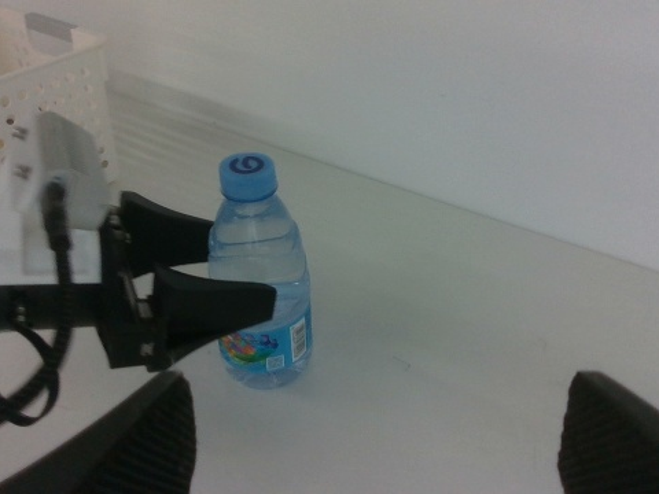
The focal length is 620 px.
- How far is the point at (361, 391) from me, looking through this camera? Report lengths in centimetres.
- 43.3 centimetres
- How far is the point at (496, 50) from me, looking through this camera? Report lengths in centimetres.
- 51.8 centimetres
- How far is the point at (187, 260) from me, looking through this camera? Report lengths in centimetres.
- 40.3 centimetres
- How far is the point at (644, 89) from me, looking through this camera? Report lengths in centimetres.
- 46.9 centimetres
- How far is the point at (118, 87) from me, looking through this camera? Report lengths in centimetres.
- 83.7 centimetres
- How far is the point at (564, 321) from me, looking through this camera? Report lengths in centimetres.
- 48.6 centimetres
